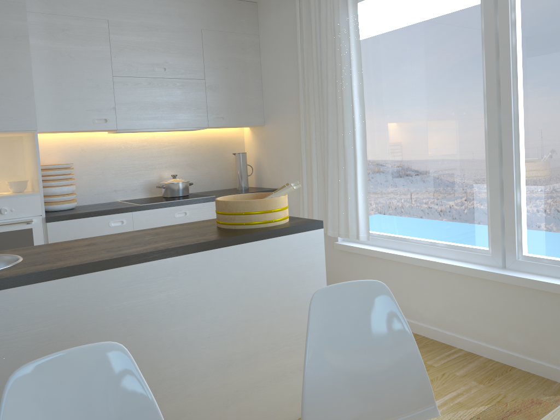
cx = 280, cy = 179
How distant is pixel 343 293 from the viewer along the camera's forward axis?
1498 mm

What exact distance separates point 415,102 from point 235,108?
1.76m

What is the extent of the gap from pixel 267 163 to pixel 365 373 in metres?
3.29

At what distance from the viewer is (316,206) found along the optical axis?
3.94 meters

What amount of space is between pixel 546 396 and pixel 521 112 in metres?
1.49

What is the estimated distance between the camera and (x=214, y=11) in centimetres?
429

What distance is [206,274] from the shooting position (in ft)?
6.79

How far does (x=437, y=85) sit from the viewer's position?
3.13m

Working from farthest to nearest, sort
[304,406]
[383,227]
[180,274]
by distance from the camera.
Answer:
[383,227]
[180,274]
[304,406]

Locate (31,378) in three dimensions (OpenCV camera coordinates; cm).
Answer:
(-54, 43, 105)

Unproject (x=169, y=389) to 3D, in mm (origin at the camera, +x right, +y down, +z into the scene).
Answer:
(-453, 860, 1979)

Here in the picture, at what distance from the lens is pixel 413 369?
1485 mm

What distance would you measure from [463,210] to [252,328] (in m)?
1.62

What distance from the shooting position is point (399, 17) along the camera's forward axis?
131 inches

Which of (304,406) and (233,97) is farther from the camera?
(233,97)

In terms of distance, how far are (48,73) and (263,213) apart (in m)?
2.20

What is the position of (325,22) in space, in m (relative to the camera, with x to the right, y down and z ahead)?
(0.35, -1.21, 3.71)

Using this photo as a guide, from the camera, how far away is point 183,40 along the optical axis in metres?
4.13

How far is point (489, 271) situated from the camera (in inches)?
110

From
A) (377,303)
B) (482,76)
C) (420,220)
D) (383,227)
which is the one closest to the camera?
(377,303)

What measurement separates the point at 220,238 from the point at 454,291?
1709 mm

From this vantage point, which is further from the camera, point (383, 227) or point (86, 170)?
point (86, 170)

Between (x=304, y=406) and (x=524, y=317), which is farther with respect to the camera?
(x=524, y=317)
